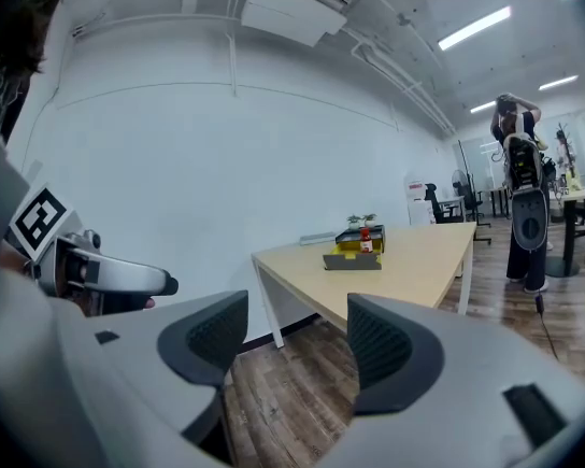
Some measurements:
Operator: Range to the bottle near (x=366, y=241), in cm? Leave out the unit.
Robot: 61
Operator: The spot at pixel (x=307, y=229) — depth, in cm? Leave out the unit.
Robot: 135
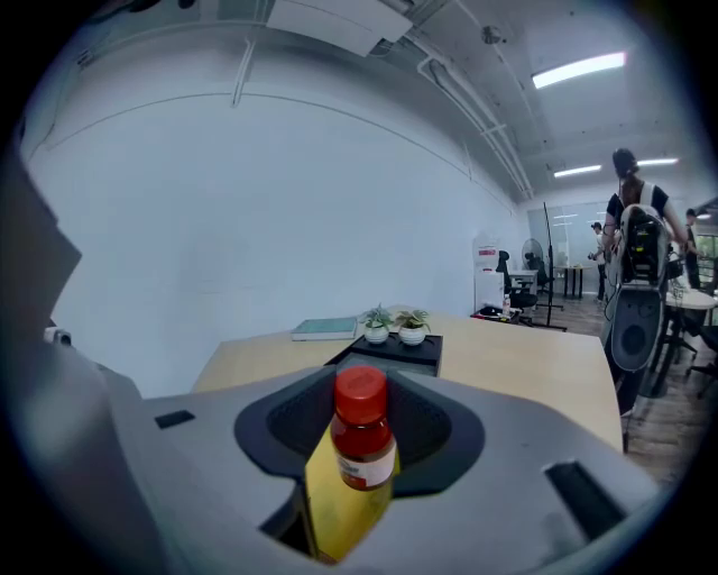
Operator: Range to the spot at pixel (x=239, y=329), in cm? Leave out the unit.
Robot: 68
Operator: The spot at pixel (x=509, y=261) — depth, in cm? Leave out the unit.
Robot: 297
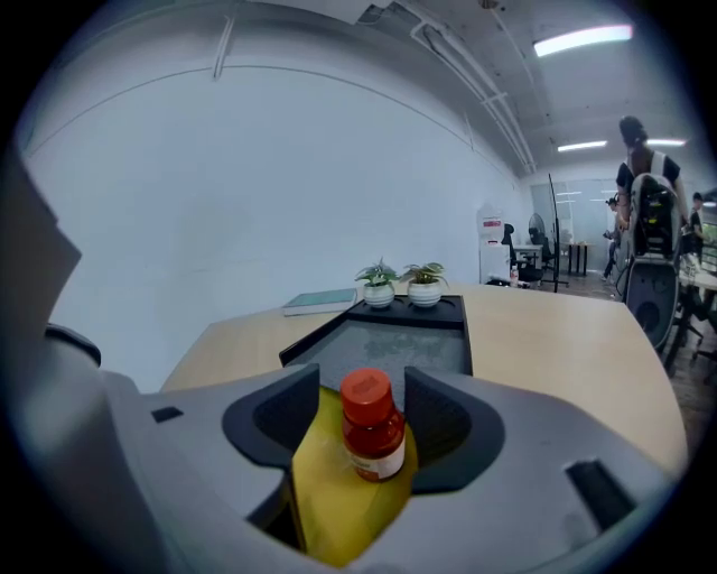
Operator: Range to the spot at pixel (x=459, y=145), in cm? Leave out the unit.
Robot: 148
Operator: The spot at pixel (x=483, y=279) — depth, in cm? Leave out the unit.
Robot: 176
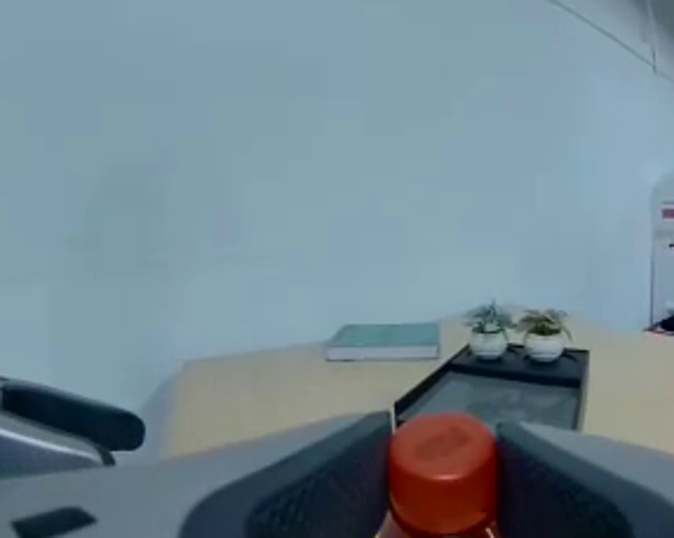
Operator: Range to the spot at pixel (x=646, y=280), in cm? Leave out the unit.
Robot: 160
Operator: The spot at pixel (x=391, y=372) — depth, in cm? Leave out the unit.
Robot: 70
